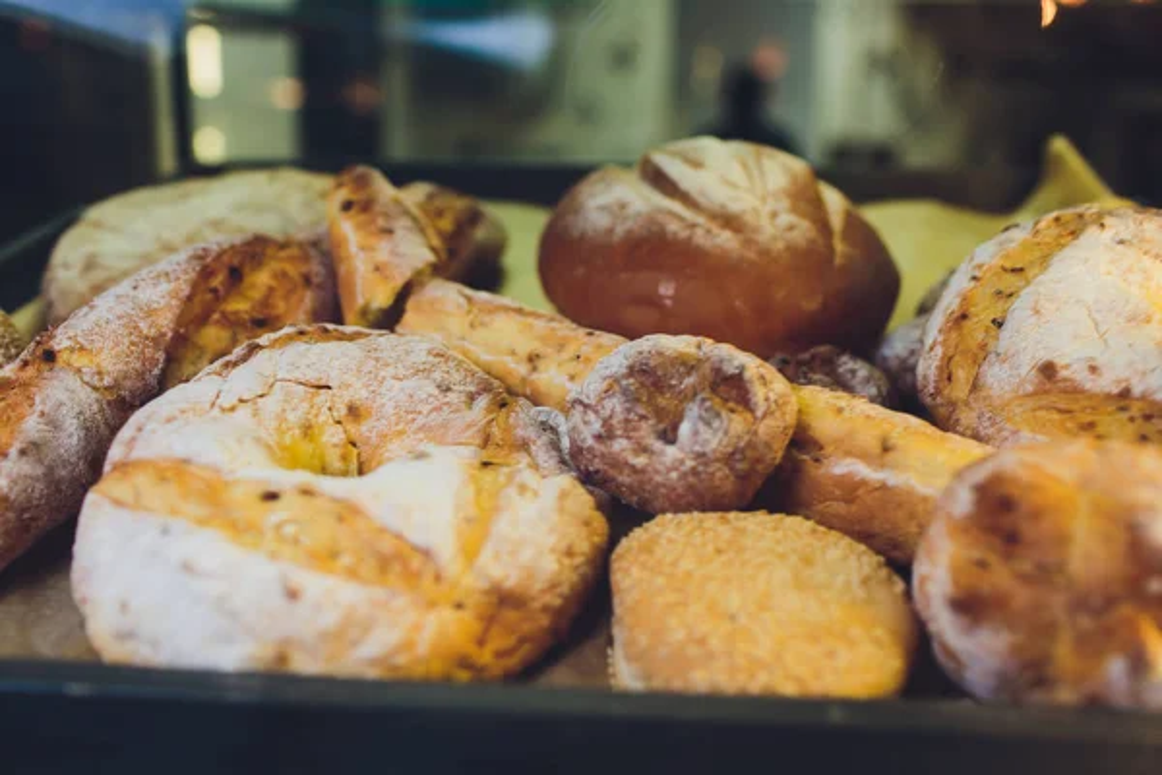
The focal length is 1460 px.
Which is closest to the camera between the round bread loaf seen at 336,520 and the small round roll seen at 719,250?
round bread loaf
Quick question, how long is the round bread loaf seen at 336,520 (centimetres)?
20.2
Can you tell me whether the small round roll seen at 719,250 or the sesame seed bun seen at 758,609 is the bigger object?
small round roll
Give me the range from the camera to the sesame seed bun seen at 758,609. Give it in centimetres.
55.5
